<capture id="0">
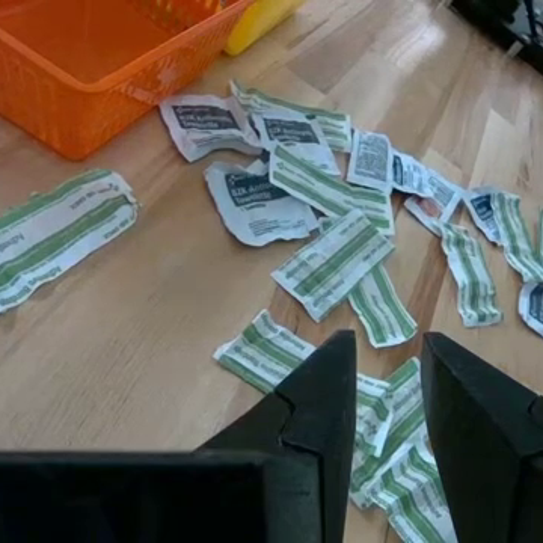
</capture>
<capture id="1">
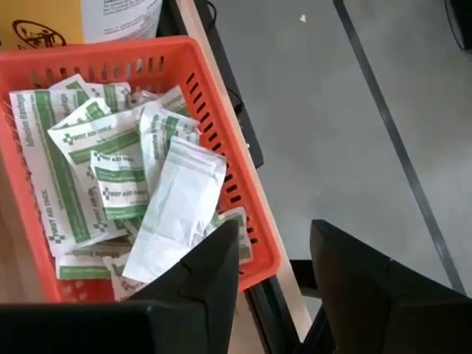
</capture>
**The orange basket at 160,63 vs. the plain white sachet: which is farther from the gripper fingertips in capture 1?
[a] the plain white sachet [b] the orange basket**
b

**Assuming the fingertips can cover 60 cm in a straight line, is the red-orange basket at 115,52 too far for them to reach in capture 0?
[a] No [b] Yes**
a

